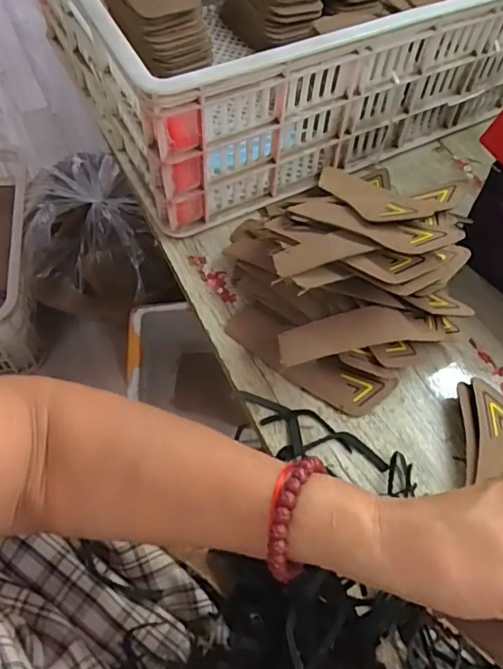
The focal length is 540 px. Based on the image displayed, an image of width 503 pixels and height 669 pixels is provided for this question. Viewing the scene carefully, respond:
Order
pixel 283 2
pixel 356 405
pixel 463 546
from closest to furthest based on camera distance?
1. pixel 463 546
2. pixel 356 405
3. pixel 283 2

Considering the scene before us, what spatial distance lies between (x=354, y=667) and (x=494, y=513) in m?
0.189

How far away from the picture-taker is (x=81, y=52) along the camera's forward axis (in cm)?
61.6

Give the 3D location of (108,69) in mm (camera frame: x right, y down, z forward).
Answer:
(-143, -265, 524)

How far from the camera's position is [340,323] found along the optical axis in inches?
17.68

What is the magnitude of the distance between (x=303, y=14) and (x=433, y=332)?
0.517m

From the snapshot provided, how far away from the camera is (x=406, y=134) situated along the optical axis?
626 millimetres

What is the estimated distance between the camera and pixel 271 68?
1.402 ft

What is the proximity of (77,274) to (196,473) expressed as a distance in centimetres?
74.9

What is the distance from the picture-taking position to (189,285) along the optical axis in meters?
0.531

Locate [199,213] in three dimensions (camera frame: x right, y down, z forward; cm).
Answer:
(-5.3, -12.6, 55.1)

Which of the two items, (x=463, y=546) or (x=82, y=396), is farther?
(x=82, y=396)

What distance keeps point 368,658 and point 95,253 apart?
0.751m

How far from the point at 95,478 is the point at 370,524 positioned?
13.9 cm

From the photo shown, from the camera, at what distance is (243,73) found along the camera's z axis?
16.24 inches

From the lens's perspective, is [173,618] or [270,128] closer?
[173,618]

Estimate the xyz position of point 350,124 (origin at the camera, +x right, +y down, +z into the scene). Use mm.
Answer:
(105, -224, 551)

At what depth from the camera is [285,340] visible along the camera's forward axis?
1.490 feet

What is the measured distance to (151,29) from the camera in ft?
2.088

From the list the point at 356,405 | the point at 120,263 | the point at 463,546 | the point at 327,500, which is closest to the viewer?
the point at 463,546

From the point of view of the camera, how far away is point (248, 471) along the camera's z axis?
0.924ft

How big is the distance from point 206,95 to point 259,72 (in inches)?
1.88

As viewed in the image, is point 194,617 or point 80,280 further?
point 80,280
